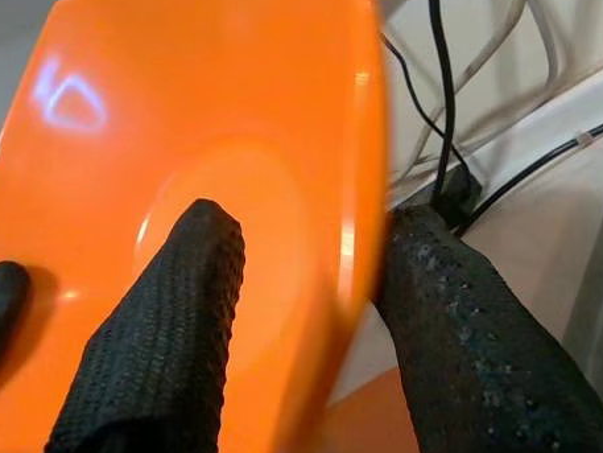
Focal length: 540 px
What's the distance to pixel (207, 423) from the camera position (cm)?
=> The depth is 6.6 centimeters.
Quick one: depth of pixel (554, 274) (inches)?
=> Depth: 12.1 inches.
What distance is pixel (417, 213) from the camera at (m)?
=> Its depth is about 0.092 meters.
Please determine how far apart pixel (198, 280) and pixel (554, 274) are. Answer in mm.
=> 284 millimeters or so.
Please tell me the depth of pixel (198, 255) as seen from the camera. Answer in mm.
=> It's roughly 78 millimeters from the lens.
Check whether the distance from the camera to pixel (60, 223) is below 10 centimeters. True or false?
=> false
